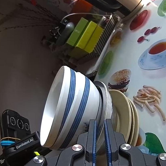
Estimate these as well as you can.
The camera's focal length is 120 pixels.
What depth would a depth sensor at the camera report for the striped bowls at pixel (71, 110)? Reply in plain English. It's about 117 mm away.
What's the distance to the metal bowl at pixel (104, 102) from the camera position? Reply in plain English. The camera is 136 mm from the metal bowl at pixel (104, 102).
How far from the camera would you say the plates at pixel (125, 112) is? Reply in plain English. Close to 155 mm.
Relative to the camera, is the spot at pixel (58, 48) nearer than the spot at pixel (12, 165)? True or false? false
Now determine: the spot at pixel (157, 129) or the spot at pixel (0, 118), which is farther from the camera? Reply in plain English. The spot at pixel (0, 118) sits farther back.
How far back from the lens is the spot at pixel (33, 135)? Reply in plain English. It's roughly 178 mm from the lens.
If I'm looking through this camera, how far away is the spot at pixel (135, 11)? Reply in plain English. 346 mm from the camera.
